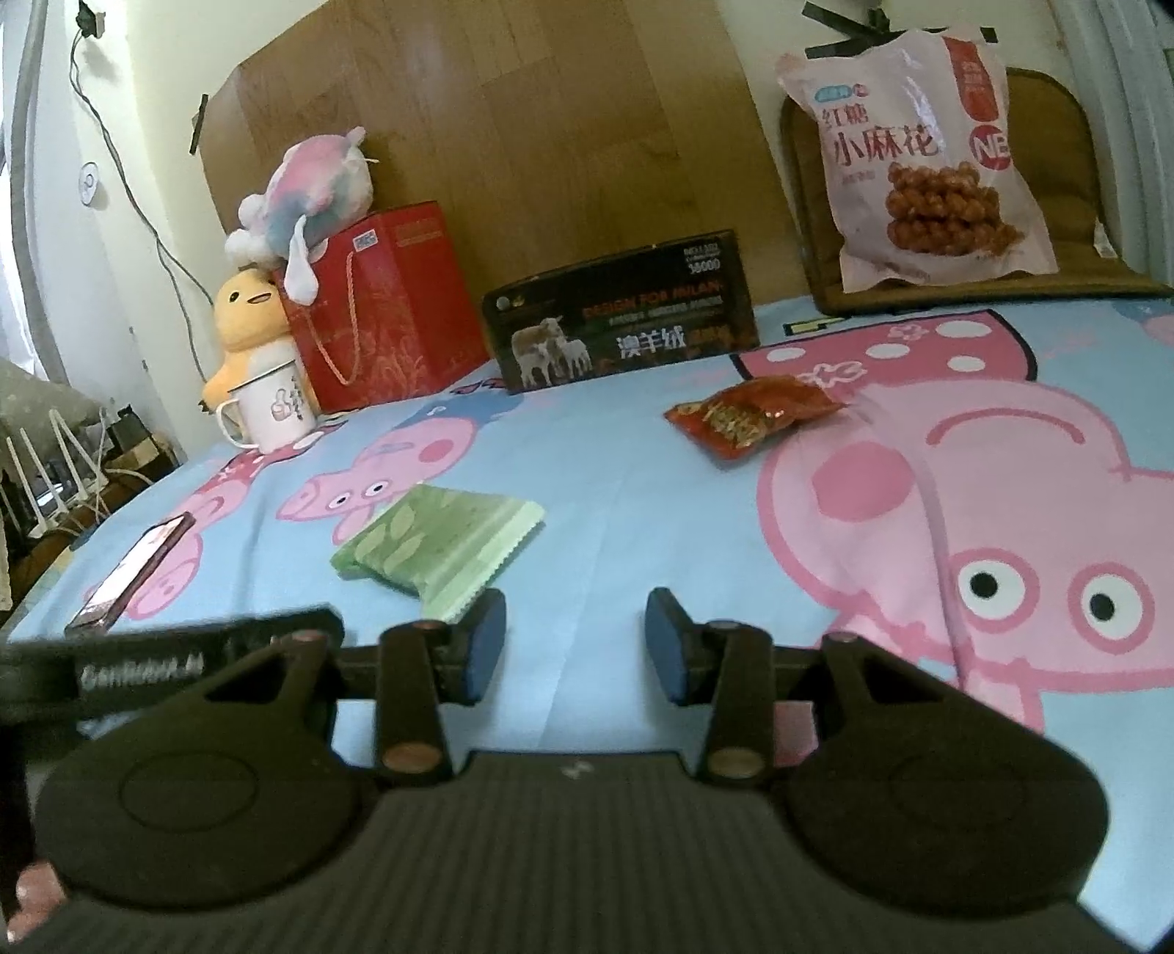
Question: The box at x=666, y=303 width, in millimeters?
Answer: Just about 85 millimeters.

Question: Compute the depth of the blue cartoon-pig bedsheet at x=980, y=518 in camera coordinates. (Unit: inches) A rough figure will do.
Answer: Close to 6 inches.

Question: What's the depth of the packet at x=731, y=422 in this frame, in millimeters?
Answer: Around 247 millimeters.

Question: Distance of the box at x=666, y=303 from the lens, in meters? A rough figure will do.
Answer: It's 0.37 meters away.

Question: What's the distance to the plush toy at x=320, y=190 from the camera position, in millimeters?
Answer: The camera is 483 millimeters from the plush toy at x=320, y=190.

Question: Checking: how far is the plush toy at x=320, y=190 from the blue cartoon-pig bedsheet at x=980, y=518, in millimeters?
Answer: The distance is about 614 millimeters.

